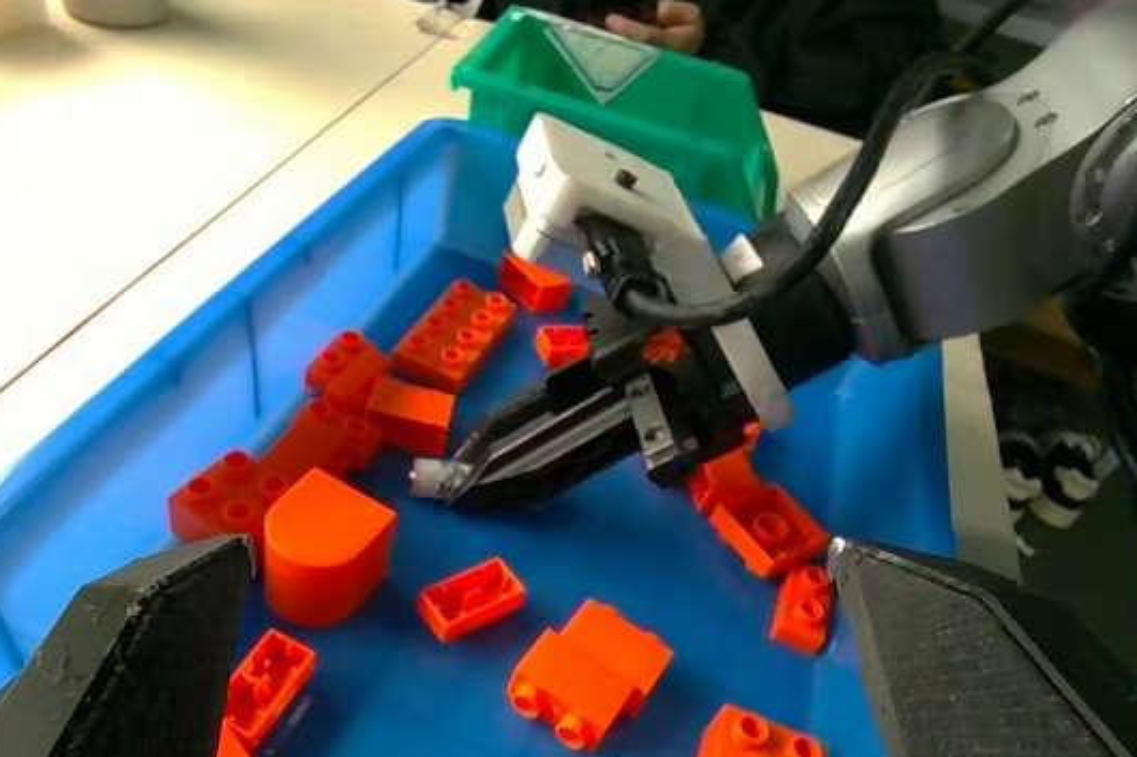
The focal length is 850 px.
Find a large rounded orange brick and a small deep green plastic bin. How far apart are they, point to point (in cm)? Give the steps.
Large rounded orange brick: pixel (327, 535), depth ≈ 22.8 cm
Small deep green plastic bin: pixel (685, 112), depth ≈ 45.2 cm
Gap in the image plane ≈ 26.9 cm
Depth gap = 45.2 - 22.8 = 22.4 cm
Distance = sqrt(gap in the image plane^2 + depth gap^2) = sqrt(26.9^2 + 22.4^2) = 35.0 cm
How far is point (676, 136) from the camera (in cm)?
36.7
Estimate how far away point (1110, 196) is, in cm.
19.6
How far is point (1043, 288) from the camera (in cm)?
21.5
